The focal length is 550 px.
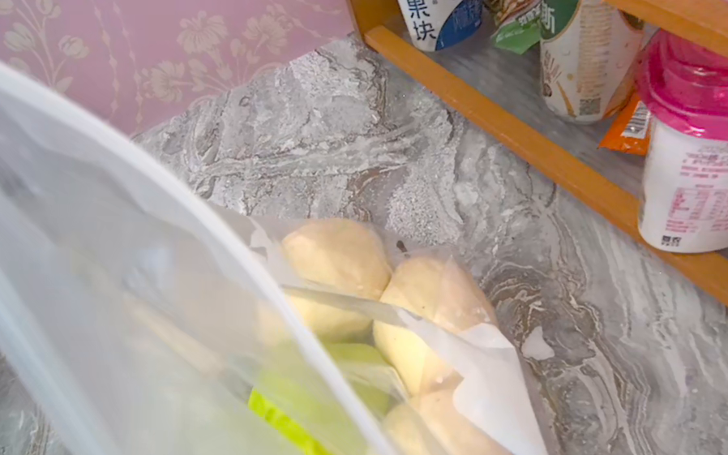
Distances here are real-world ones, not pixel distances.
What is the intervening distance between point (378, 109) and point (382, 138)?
3.4cm

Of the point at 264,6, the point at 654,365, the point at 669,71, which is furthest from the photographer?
the point at 264,6

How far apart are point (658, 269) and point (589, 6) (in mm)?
155

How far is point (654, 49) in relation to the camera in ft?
0.870

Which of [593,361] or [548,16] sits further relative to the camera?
[548,16]

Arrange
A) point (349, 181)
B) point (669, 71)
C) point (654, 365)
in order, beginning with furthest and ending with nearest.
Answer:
point (349, 181) → point (654, 365) → point (669, 71)

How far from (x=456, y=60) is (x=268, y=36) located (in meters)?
0.245

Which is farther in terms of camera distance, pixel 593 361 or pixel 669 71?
pixel 593 361

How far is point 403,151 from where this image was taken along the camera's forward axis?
459mm

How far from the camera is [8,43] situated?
1.852 feet

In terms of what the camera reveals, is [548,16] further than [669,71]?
Yes

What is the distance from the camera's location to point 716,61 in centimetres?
23.0

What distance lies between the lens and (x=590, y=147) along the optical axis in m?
0.382

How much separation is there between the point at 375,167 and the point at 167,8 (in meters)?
0.288

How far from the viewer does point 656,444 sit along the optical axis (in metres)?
0.272

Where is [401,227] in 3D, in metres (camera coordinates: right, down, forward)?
(0.030, 0.001, 0.411)

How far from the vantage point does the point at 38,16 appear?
557mm

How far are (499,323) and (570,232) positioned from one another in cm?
8.0

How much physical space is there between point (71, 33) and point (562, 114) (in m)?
0.472

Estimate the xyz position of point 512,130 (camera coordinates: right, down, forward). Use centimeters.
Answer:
(11.2, -6.5, 40.5)

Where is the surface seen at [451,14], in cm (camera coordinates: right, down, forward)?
(7.5, -16.1, 46.1)

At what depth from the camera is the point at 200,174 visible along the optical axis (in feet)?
1.687

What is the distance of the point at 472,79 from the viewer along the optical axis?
0.462 m
